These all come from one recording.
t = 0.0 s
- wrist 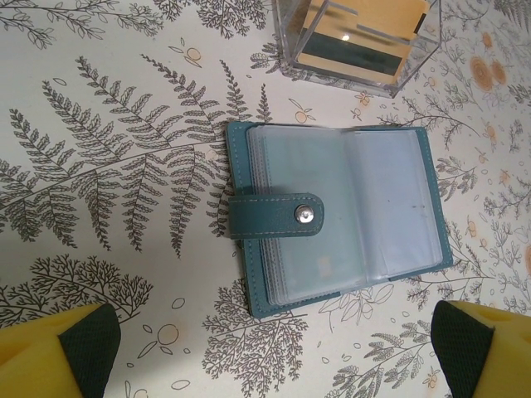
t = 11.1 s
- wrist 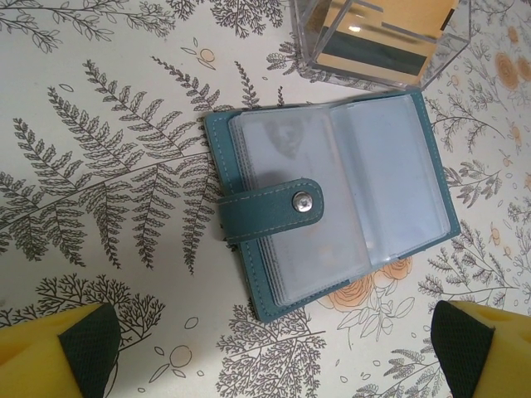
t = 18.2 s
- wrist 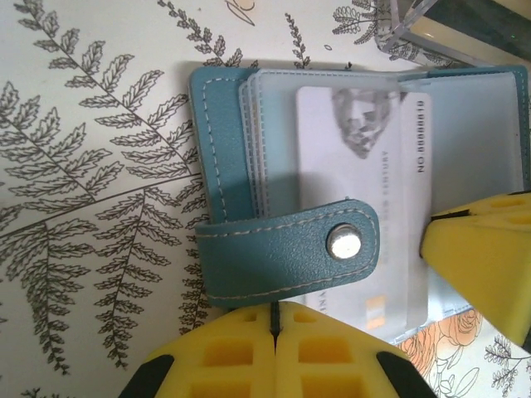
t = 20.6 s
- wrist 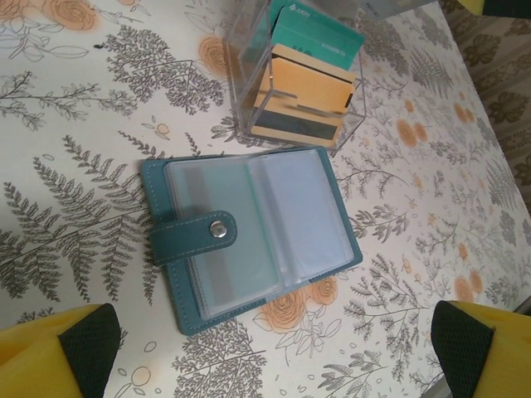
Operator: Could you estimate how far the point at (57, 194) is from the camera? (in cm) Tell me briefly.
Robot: Approximately 16.4 centimetres.
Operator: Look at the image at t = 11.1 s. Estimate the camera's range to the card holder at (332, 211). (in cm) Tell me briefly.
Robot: Maybe 17.3 centimetres.
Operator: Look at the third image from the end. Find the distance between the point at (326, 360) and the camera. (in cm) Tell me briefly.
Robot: It's about 16.8 centimetres away.
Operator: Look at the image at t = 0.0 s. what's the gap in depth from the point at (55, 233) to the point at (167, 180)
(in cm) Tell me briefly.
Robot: Looks like 2.6 centimetres.
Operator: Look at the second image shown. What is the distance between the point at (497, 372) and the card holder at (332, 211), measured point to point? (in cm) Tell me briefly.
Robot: Straight line: 11.1 centimetres.
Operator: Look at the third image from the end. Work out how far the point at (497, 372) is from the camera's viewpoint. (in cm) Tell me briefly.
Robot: The camera is 6.7 centimetres from the point at (497, 372).
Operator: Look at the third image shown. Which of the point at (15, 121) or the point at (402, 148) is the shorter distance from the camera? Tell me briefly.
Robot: That's the point at (15, 121).
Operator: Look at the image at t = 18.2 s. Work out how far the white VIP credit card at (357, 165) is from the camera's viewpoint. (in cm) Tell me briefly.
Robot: Approximately 10.3 centimetres.
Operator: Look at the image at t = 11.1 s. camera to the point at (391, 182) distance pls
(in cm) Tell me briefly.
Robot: It's about 19.4 centimetres away.
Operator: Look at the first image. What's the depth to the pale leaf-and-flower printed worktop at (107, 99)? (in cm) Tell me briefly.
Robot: Looks like 15.0 centimetres.
